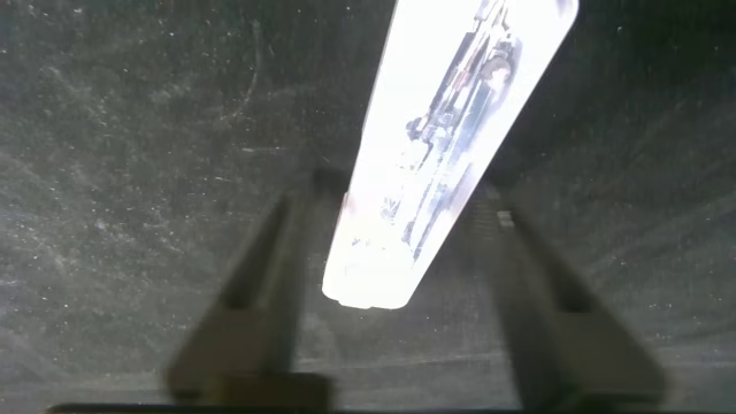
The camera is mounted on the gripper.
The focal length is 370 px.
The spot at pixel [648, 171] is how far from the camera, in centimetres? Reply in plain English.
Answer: The photo places the spot at pixel [648, 171] at a depth of 11.0 centimeters.
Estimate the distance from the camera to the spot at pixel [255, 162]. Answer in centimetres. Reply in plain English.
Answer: The z-distance from the camera to the spot at pixel [255, 162] is 11.9 centimeters.
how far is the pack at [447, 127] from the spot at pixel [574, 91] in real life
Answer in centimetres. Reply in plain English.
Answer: Between the spot at pixel [574, 91] and the pack at [447, 127], the distance is 3.4 centimeters.
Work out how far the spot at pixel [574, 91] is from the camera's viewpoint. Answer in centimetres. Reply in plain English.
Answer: The distance between the lens and the spot at pixel [574, 91] is 9.5 centimeters.
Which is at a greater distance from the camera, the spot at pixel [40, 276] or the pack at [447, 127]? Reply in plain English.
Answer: Depth comparison of the spot at pixel [40, 276] and the pack at [447, 127]: the farther is the spot at pixel [40, 276].
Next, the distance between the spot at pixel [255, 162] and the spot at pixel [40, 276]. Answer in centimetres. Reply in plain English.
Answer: Going straight from the spot at pixel [255, 162] to the spot at pixel [40, 276] covers 13.9 centimeters.
